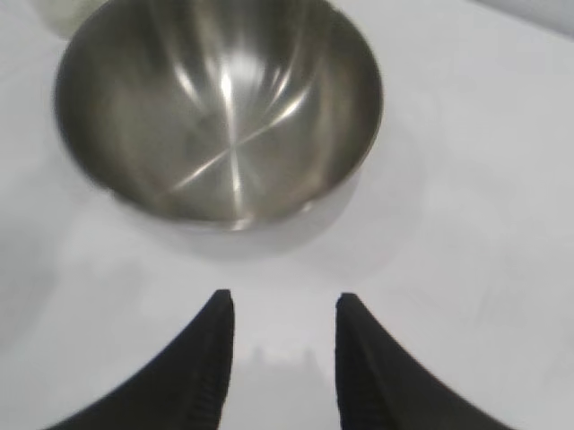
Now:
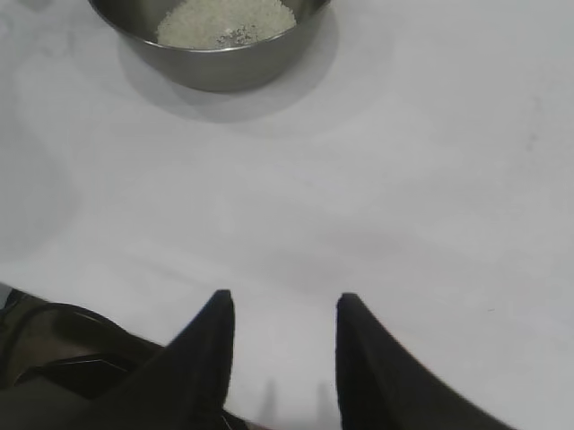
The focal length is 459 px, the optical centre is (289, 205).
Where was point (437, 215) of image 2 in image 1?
[475, 304]
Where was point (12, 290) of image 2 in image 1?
out of view
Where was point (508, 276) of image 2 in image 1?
out of view
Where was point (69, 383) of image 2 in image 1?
out of view
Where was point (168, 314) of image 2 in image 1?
hidden
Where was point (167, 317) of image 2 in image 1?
hidden
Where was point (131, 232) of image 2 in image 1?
[126, 301]
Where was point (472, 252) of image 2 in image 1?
[511, 354]
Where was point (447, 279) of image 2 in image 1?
[478, 387]
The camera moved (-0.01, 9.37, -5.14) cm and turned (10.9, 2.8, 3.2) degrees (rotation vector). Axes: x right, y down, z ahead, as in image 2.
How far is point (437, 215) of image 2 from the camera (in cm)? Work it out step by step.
Same point in image 1: (475, 304)
Lens distortion: small
Without the rotation = (475, 304) rotated by (-10.9, -2.8, -3.2) degrees = (467, 387)
Disparity in y = 387 - 215 = 172 px
Pixels from centre = 387 - 205 = 182 px
Depth = (focal length × move down - pixels from centre × move ahead) / disparity = (459 × 9.37 - 182 × (-5.14)) / 172 = (4300.83 - (-935.48)) / 172 = 5236.31 / 172 = 30.4 cm
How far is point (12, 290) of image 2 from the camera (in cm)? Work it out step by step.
Same point in image 1: out of view, so can't triangulate
Depth ≈ 28.4 cm
